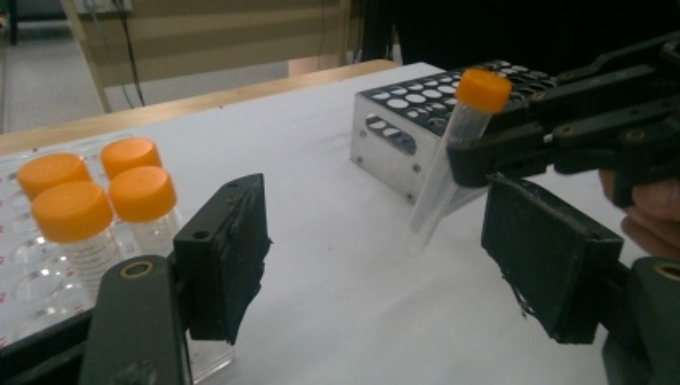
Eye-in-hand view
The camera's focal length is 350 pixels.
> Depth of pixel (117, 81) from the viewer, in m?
Roughly 1.358 m.
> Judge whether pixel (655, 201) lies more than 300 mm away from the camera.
Nope.
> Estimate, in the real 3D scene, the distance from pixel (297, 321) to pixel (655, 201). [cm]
roughly 18.8 cm
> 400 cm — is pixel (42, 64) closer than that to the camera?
Yep.
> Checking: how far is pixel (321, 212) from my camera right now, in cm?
Approximately 30.2 cm.
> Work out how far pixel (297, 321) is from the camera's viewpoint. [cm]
Around 21.7 cm.
